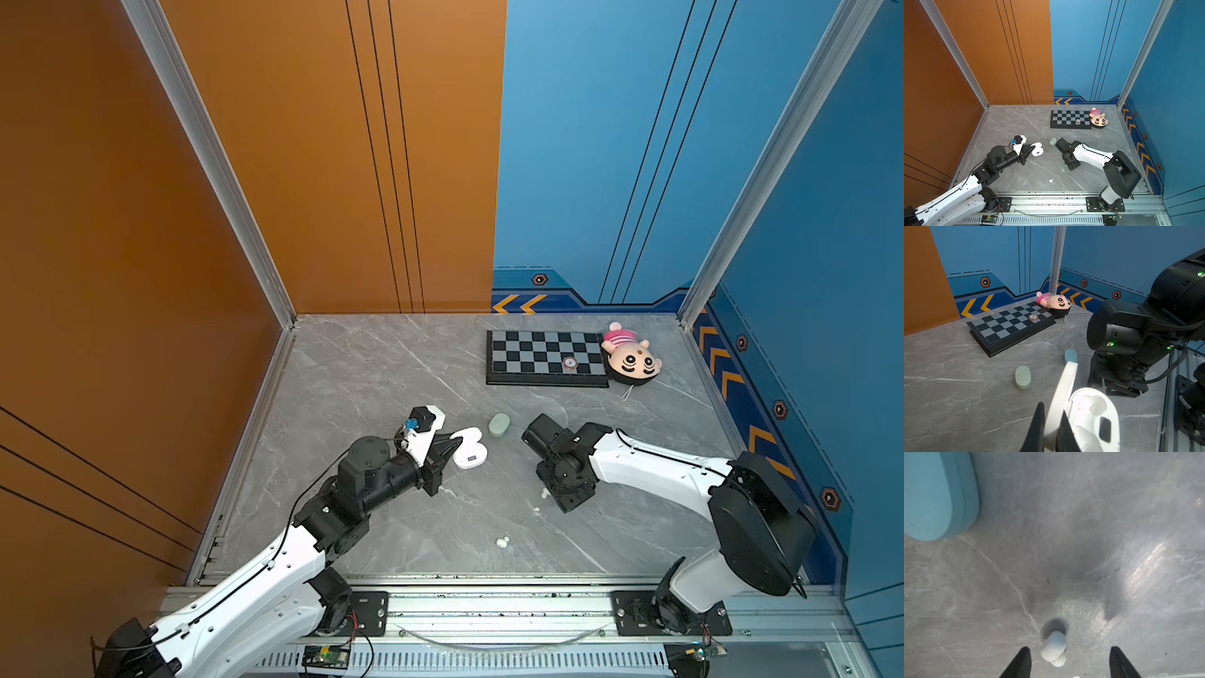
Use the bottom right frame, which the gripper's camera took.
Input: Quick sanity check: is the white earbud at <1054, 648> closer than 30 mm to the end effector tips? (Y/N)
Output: Y
